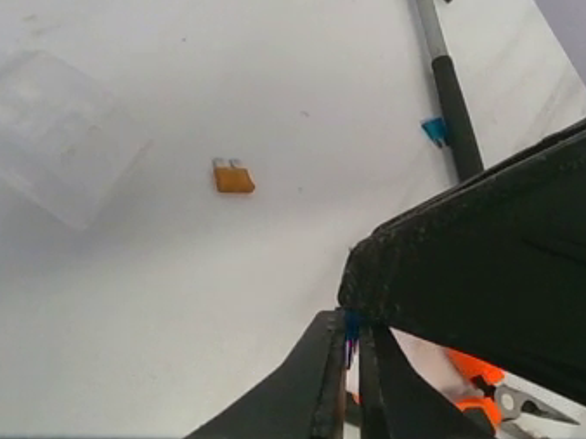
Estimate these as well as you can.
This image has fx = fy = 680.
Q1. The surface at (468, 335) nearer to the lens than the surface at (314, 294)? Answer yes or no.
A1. yes

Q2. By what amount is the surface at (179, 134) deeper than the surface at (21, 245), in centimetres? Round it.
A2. about 6 centimetres

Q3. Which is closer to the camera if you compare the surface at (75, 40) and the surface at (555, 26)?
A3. the surface at (75, 40)

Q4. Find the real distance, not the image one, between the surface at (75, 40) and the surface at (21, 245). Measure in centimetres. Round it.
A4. about 11 centimetres

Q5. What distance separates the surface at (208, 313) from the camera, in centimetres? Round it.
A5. about 29 centimetres

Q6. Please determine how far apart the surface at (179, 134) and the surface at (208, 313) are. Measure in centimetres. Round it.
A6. about 9 centimetres

